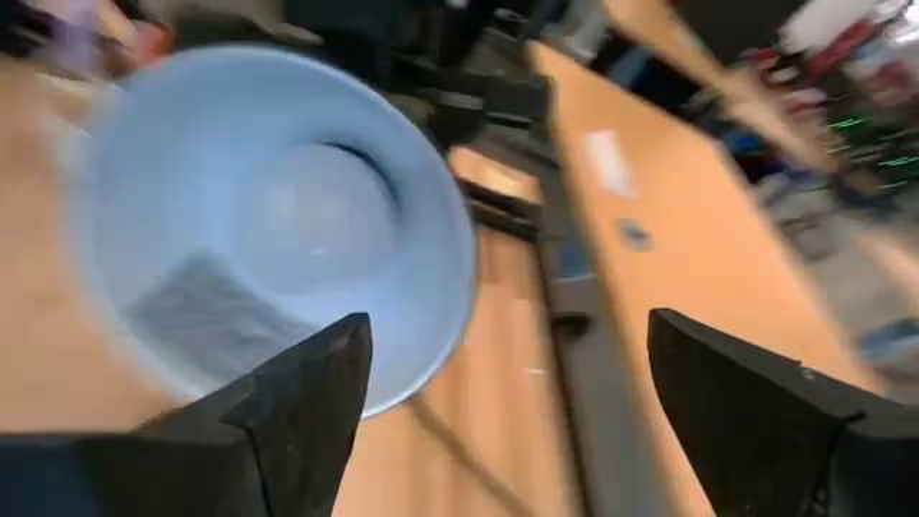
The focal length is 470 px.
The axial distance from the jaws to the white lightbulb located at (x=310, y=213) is 3.0 inches.
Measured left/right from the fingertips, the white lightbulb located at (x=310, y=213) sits 2.7 inches to the left.
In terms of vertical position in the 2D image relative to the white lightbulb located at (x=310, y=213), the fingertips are further down.
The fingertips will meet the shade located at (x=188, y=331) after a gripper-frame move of 4.4 inches to the left, 1.2 inches down and 2.3 inches forward.
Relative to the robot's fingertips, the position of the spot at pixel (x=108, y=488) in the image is lower.
